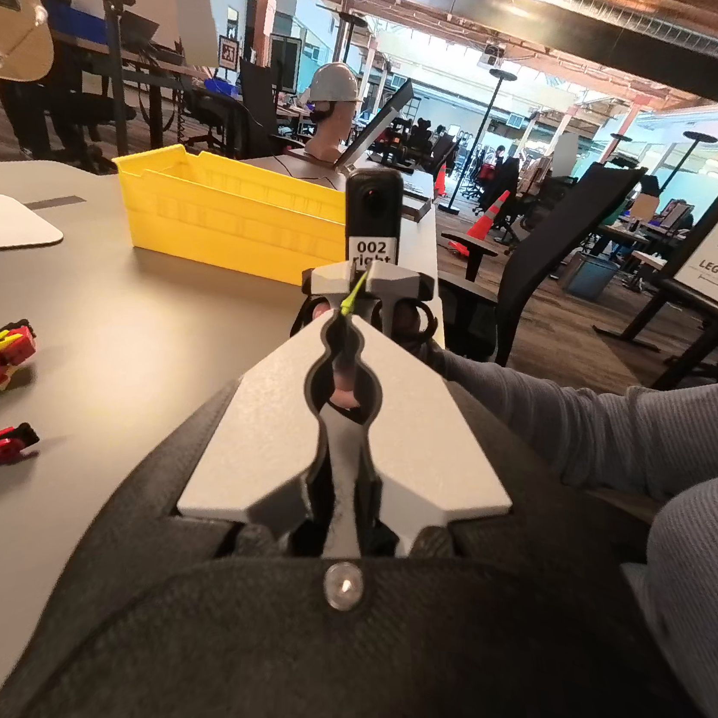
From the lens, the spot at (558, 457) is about 33.6 cm away.
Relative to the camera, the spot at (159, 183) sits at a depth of 38.7 cm.
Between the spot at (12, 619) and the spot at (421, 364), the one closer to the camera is the spot at (421, 364).
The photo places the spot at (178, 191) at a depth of 39.3 cm.
